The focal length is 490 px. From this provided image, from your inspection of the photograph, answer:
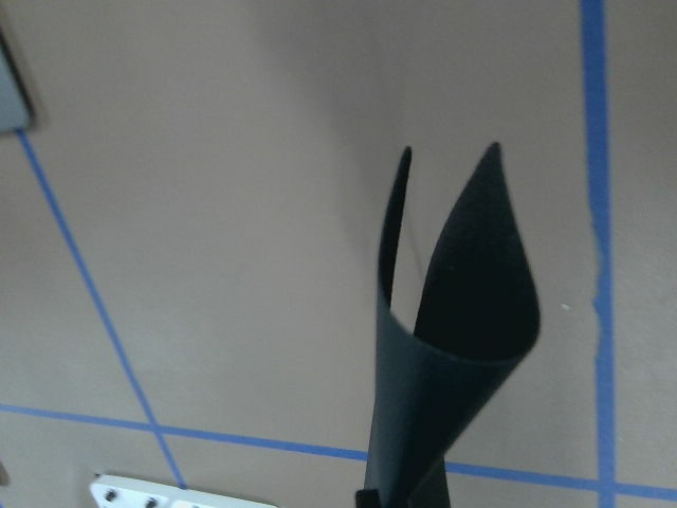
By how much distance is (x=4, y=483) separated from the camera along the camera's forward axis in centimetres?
64.3

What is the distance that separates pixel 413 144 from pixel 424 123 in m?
0.013

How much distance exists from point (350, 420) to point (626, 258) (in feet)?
0.755

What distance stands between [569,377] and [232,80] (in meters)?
0.270

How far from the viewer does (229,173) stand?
0.322 meters

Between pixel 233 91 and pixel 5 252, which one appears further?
pixel 5 252

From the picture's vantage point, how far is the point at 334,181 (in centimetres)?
29.7

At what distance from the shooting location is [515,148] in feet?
0.815

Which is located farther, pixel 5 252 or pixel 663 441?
pixel 5 252

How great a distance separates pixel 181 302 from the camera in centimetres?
39.3

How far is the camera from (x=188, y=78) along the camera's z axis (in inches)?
11.90

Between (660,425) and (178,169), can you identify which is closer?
(660,425)

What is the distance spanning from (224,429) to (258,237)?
0.678 feet

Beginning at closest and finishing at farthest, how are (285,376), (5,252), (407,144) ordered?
(407,144) → (285,376) → (5,252)

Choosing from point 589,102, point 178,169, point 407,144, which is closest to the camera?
point 589,102

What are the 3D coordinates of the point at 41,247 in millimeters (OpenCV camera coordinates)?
(-261, -5, 428)

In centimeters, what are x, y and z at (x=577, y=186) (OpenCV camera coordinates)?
(11.9, -3.3, 24.3)

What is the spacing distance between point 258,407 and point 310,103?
0.853 ft

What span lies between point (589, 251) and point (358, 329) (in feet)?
0.509

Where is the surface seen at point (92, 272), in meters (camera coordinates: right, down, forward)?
(-0.211, 0.017, 0.418)

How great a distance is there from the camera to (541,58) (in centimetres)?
22.7

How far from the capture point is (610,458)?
0.308m

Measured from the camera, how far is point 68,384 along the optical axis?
507 mm
